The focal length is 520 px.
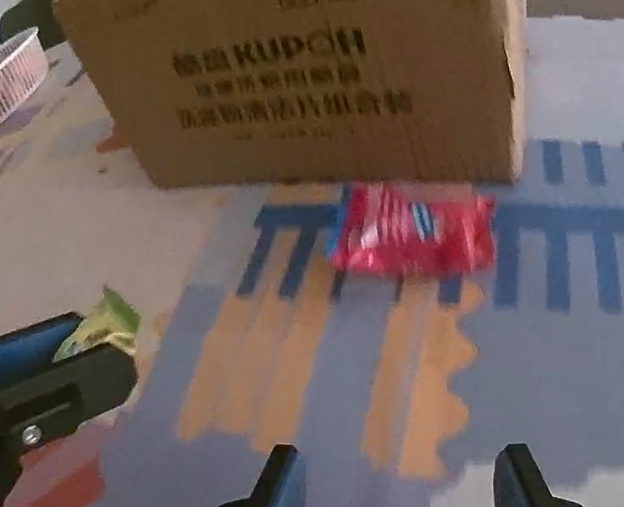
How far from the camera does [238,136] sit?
0.916 ft

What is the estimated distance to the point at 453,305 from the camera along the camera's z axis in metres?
0.211

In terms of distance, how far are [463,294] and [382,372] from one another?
0.049 m

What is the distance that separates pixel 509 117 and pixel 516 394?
121mm

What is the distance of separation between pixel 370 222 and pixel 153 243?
0.501 feet

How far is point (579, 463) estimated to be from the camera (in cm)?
15.1

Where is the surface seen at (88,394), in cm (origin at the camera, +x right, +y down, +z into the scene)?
(-6.1, 3.5, 12.5)

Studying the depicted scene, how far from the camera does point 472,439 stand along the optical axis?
17.1 centimetres

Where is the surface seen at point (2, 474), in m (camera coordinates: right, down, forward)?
(-0.068, 0.043, 0.088)

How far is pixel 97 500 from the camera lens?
201mm

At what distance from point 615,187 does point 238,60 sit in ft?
0.641

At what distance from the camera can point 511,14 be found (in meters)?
0.187

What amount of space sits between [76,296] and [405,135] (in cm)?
21.5

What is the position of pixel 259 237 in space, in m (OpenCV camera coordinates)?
(-0.028, -0.009, 0.278)

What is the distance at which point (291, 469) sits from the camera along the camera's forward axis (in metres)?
0.098

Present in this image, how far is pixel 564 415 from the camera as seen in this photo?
0.164 meters

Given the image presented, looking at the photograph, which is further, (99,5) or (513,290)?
(99,5)

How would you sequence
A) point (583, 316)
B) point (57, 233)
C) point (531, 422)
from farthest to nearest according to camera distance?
point (57, 233)
point (583, 316)
point (531, 422)

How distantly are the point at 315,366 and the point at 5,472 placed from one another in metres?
0.141

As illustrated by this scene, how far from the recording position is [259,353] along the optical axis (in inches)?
8.93

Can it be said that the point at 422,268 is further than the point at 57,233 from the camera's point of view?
No

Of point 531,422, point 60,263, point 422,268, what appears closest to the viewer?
point 531,422

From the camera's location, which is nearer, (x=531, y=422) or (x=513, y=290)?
(x=531, y=422)
